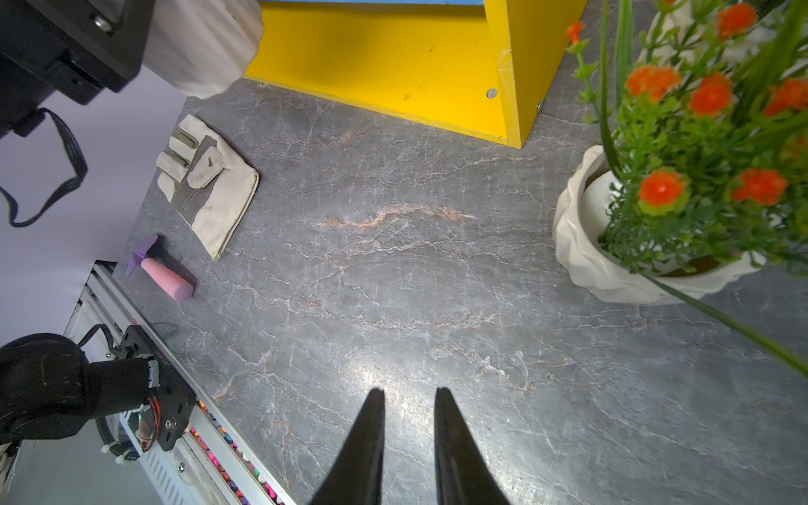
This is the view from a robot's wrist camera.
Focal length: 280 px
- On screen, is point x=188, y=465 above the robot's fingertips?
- no
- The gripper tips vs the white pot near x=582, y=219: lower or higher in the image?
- lower
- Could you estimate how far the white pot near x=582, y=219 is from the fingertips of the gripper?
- 14cm
